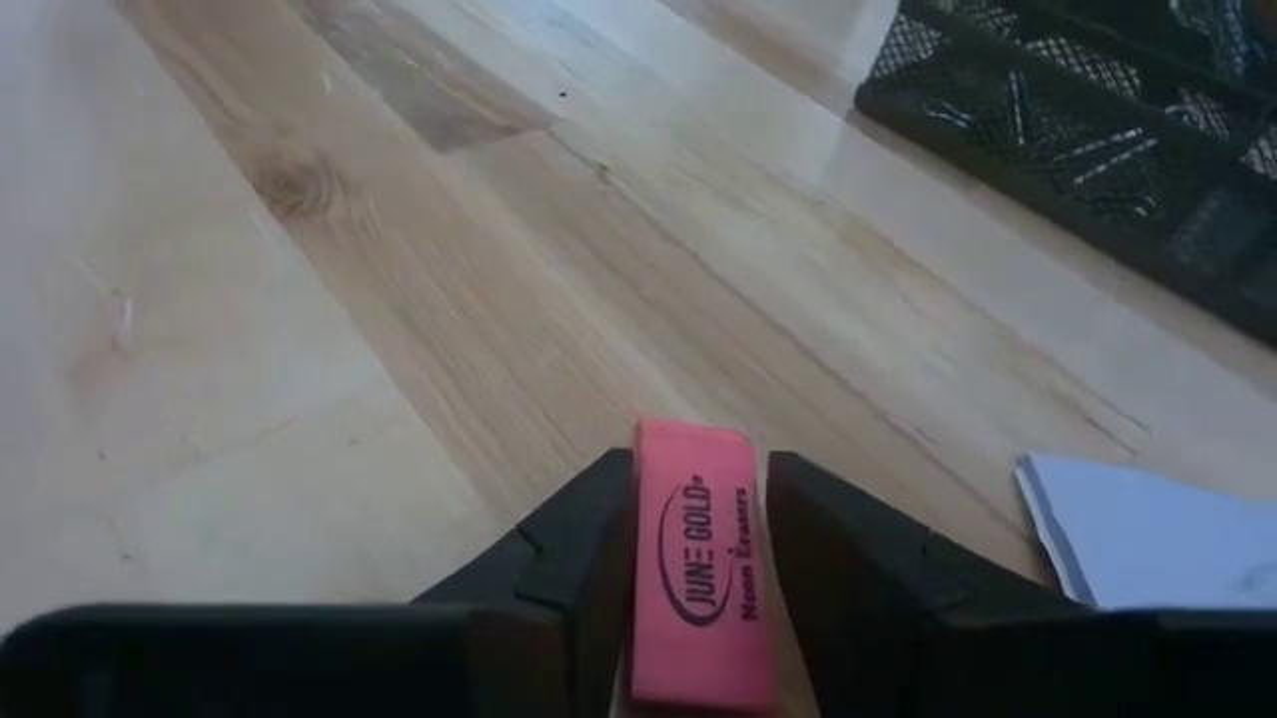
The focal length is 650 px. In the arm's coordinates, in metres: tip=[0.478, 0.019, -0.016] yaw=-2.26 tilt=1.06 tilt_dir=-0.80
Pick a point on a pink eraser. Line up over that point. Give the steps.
Pink eraser: pixel (699, 559)
Going straight down, the gripper lands at: (703, 471)
Gap right in the image ≈ -0.005 m
Gap up in the image ≈ -0.019 m
Image right, in the arm's axes = (cos(yaw), sin(yaw)) = (cos(-2.26), sin(-2.26)) = (-0.636, -0.772)
Image up, in the arm's axes = (-sin(yaw), cos(yaw)) = (0.772, -0.636)
Move = gap right × image right + gap up × image up = -0.005 × (-0.636, -0.772) + (-0.019) × (0.772, -0.636) = (-0.011, 0.016) m
Goal = tip + move = (0.478, 0.019) + (-0.011, 0.016) = (0.467, 0.035) m
Distance to move = √((-0.011)² + 0.016²) = 0.019 m
Lined up before the move (within 0.02 m)? 0.019 < 0.02, so yes
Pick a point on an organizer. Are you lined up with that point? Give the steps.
Organizer: pixel (1118, 120)
Going straight down, the gripper lands at: (703, 471)
Gap right in the image ≈ 0.115 m
Gap up in the image ≈ 0.106 m
Image right, in the arm's axes = (cos(yaw), sin(yaw)) = (cos(-2.26), sin(-2.26)) = (-0.636, -0.772)
Image up, in the arm's axes = (-sin(yaw), cos(yaw)) = (0.772, -0.636)
Move = gap right × image right + gap up × image up = 0.115 × (-0.636, -0.772) + 0.106 × (0.772, -0.636) = (0.009, -0.156) m
Goal = tip + move = (0.478, 0.019) + (0.009, -0.156) = (0.487, -0.137) m
Distance to move = √(0.009² + (-0.156)²) = 0.156 m
Lined up (within 0.02 m)? 0.156 ≥ 0.02, so no
